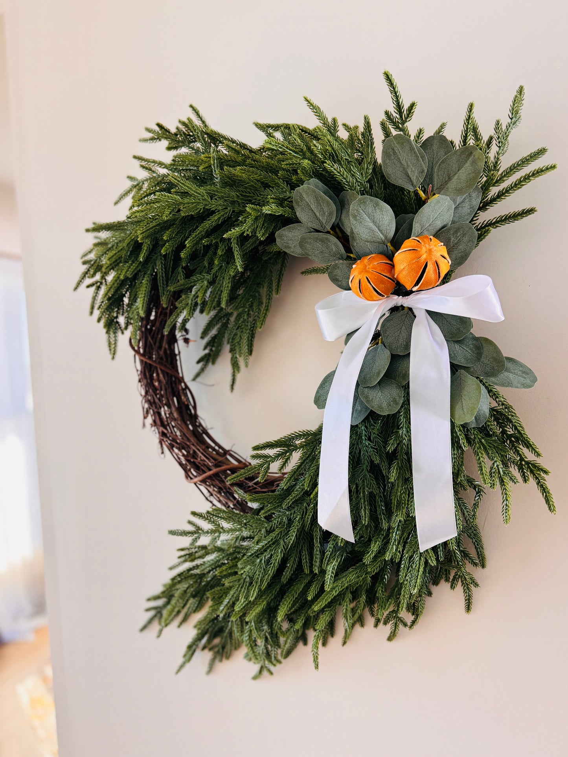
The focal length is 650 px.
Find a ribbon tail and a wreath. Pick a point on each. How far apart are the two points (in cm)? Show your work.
Ribbon tail: pixel (431, 431), depth ≈ 61.4 cm
Wreath: pixel (368, 394), depth ≈ 65.1 cm
Offset in the image plane ≈ 6.5 cm
Depth offset = 65.1 − 61.4 = 3.7 cm
Distance = √(offset in the image plane² + depth offset²) = √(6.5² + 3.7²) = 7.5 cm
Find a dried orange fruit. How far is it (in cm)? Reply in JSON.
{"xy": [421, 263], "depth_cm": 59.6}
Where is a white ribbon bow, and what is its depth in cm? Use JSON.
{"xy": [423, 400], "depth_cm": 61.8}
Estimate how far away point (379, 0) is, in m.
0.776
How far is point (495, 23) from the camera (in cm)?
70.6
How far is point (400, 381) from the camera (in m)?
0.657
